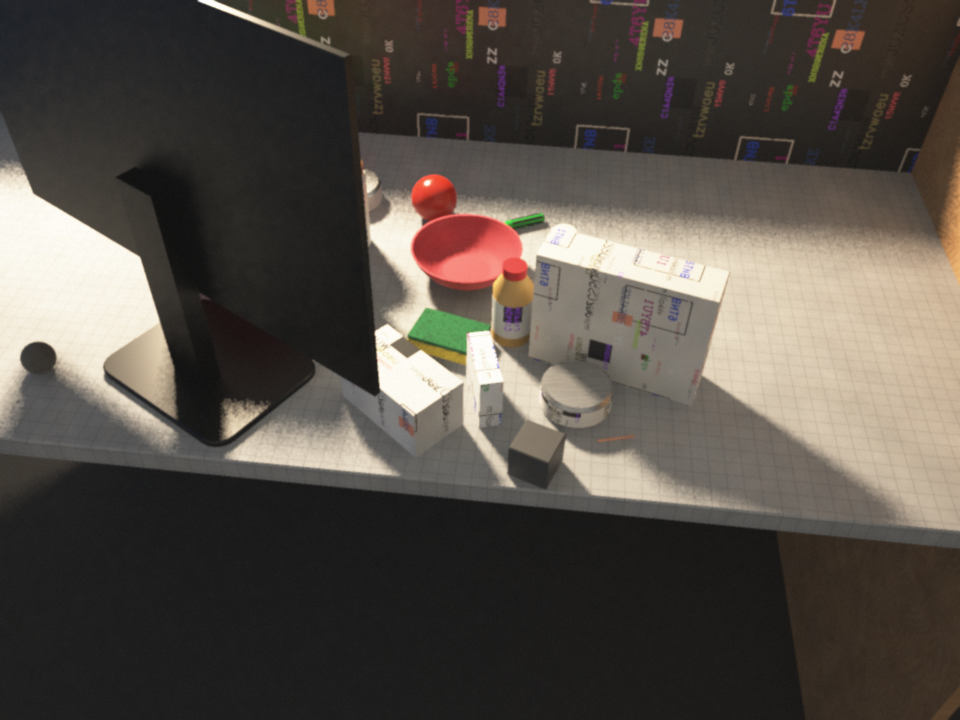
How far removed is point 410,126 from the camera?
148.6 cm

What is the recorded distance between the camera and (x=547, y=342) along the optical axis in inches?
43.01

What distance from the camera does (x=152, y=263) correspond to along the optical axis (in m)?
0.95

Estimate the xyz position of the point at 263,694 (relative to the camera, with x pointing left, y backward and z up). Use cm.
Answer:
(41.9, -173.6, -64.7)

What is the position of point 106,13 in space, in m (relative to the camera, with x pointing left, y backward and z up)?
(0.328, -0.788, 0.304)

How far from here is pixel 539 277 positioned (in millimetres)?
1030

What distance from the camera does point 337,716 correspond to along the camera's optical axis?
170.8cm

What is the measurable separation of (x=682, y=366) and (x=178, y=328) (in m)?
0.57

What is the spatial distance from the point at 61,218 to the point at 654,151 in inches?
36.31

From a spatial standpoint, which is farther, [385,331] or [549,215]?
[549,215]

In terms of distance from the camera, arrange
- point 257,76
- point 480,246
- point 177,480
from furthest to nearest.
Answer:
1. point 177,480
2. point 480,246
3. point 257,76

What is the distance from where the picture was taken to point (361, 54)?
4.614 feet

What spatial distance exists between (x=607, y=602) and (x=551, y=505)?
98.7 centimetres

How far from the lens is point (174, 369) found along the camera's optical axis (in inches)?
42.65

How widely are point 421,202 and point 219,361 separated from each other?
0.38m

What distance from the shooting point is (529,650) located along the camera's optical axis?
181.2 cm

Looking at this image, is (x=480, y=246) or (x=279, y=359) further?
(x=480, y=246)

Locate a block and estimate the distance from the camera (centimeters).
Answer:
(536, 454), 95.2 centimeters
